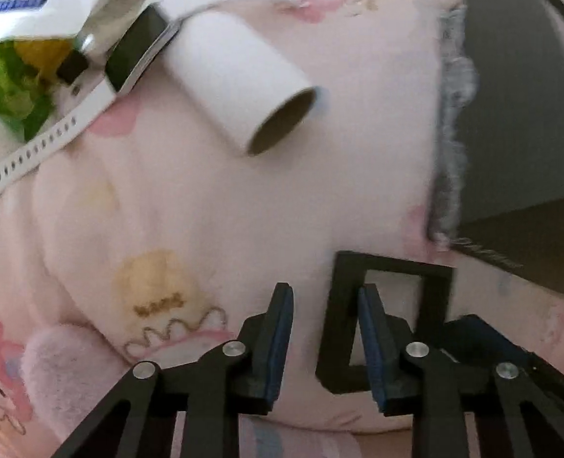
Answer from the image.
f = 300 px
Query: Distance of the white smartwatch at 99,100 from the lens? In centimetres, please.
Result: 11.2 centimetres
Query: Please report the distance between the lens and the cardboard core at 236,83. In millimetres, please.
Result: 103 millimetres
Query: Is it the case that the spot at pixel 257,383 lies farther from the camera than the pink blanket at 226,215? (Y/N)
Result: N
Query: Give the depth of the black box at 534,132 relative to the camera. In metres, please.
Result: 0.093 metres
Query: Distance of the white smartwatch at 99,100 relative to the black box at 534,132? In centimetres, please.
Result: 19.9 centimetres
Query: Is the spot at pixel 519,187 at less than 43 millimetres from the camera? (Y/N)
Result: N
